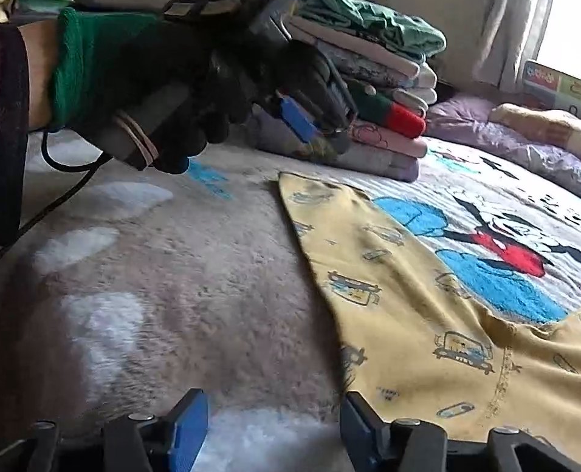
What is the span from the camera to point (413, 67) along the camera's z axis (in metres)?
0.538

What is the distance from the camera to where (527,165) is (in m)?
1.276

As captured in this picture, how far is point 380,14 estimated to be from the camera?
540mm

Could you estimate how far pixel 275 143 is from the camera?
53.0cm

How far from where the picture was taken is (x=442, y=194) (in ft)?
1.872

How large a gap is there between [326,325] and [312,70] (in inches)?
6.39

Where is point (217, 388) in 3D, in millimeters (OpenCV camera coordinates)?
(-28, 59, 166)

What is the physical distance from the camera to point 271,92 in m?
0.299

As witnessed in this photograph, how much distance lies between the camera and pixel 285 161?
1.649 ft

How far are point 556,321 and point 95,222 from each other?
0.312 metres

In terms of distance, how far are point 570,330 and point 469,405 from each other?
0.457 feet

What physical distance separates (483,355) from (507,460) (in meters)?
0.164

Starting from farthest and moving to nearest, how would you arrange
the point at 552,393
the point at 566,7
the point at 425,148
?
the point at 566,7 > the point at 425,148 > the point at 552,393

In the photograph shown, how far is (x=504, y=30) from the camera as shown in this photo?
5.395 ft

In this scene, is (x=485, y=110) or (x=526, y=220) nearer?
(x=526, y=220)

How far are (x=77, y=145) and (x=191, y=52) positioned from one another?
0.214 metres

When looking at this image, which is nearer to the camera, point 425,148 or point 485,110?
point 425,148

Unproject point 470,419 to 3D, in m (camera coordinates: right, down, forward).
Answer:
(0.078, 0.076, 0.171)

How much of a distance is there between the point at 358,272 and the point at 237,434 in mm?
143

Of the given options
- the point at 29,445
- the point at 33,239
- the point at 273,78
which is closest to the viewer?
the point at 29,445

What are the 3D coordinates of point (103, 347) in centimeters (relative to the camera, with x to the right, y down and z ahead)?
(-7.8, 4.5, 17.3)

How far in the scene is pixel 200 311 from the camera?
0.681 feet

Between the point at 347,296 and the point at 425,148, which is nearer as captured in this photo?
the point at 347,296
